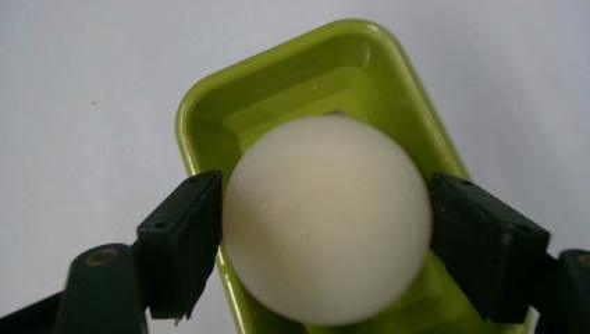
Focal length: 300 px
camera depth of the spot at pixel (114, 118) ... 16.5 cm
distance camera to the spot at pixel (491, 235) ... 6.6 cm
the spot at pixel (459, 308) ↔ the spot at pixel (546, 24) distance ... 13.8 cm
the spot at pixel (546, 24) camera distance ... 14.3 cm
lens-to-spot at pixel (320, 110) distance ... 13.9 cm
